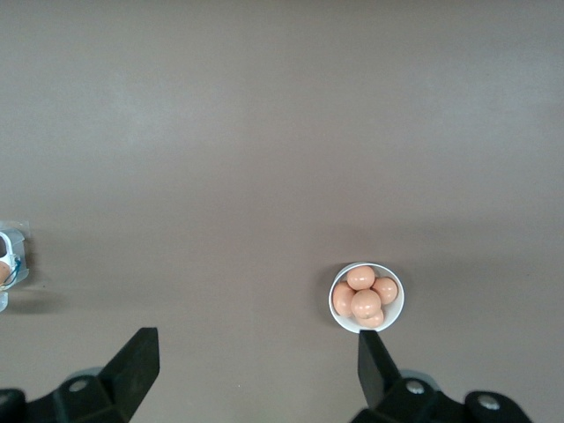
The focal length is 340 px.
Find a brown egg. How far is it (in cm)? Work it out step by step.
Location: (365, 304)
Edge pixels: (351, 304), (380, 304)
Apparent size = 380 - 351 = 29 px
Actual size ≈ 4.3 cm
Depth = focal length * actual size / apparent size = 340 * 4.3 / 29 = 50.4 cm
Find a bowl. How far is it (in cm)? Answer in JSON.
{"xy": [392, 310], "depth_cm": 54.1}
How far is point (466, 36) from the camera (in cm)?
51.1
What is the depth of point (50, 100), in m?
0.540
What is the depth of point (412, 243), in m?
0.565
